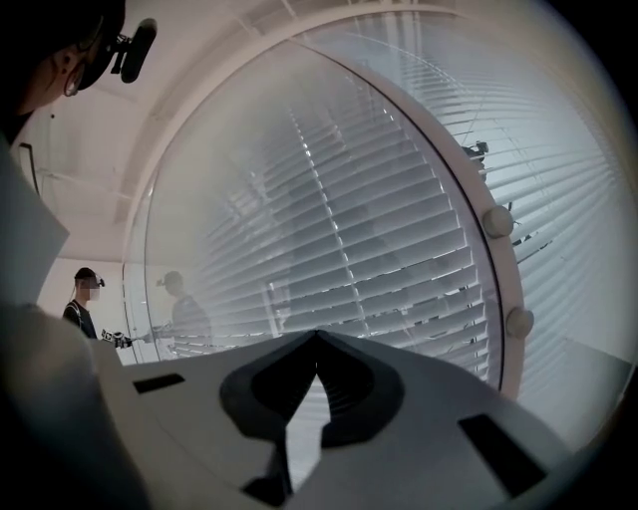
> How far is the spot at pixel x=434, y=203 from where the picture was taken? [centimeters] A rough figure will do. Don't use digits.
Sixteen centimetres
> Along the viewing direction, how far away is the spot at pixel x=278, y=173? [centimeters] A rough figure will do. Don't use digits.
Twenty-five centimetres
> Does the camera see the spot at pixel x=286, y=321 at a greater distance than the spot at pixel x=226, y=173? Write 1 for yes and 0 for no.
0
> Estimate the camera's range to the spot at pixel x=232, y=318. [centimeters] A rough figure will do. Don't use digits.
Twenty-six centimetres
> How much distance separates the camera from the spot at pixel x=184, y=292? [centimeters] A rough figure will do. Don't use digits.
Thirty-four centimetres
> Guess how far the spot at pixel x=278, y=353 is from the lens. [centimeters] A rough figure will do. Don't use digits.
Seven centimetres
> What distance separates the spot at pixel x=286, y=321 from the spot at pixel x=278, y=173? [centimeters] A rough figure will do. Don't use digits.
Twenty-five centimetres
